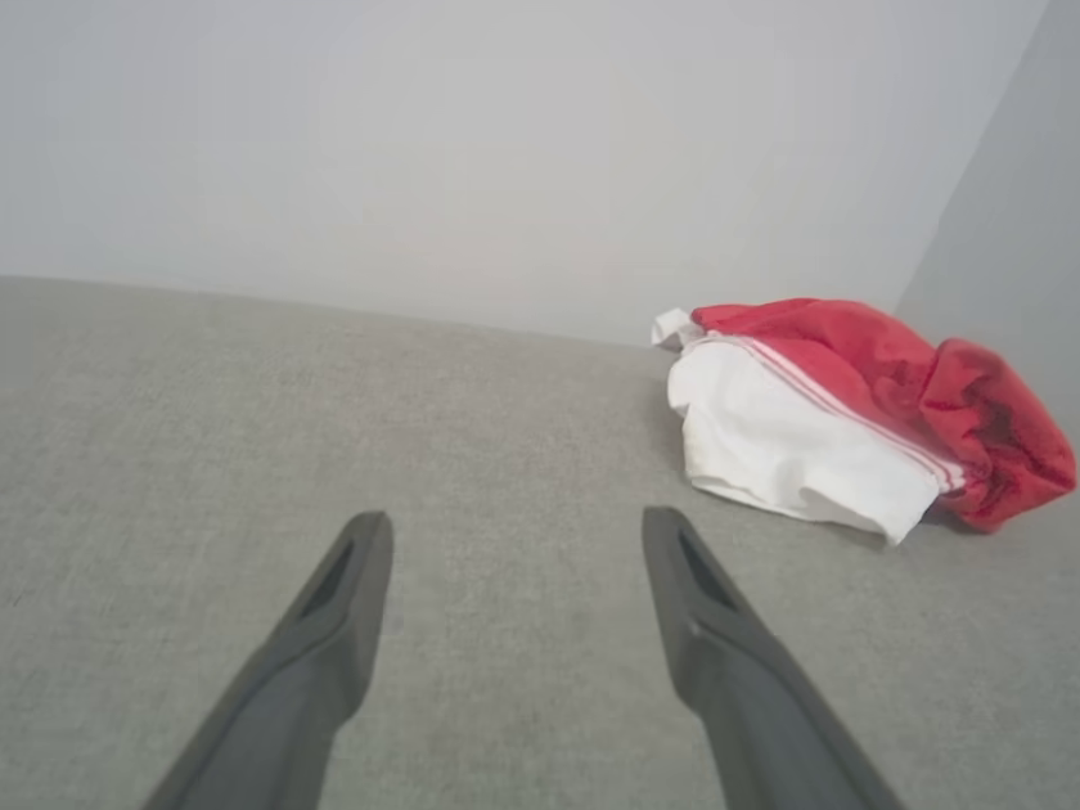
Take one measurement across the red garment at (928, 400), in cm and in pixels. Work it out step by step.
Real size ≈ 16.8 cm
Edge pixels: (795, 300), (1058, 497)
Size in pixels = sqrt((1058 - 795)^2 + (497 - 300)^2) = 329 px
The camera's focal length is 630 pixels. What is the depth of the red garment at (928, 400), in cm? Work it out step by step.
Depth = focal length * real size / size in pixels = 630 * 16.8 / 329 = 32.2 cm
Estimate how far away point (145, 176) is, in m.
0.54
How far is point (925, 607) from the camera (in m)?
0.26
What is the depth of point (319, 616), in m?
0.08
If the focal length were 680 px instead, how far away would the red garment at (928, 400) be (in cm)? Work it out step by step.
Depth = focal length * real size / size in pixels = 680 * 16.8 / 329 = 34.7 cm
